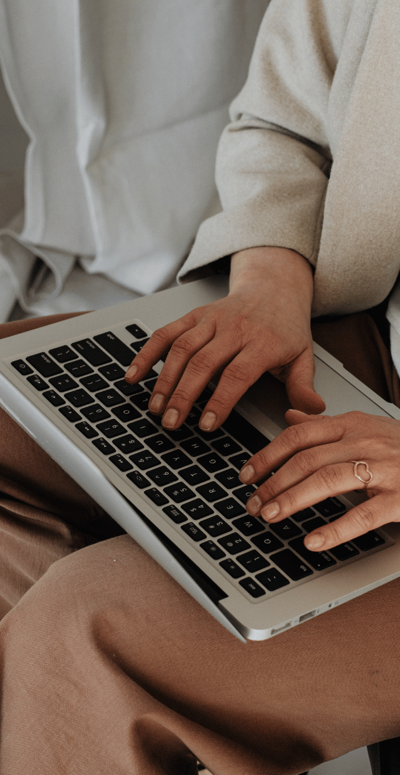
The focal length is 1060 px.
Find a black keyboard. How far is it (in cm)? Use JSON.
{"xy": [184, 464], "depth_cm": 74.2}
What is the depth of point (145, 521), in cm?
70.0
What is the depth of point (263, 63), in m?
1.006
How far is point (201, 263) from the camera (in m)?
0.942
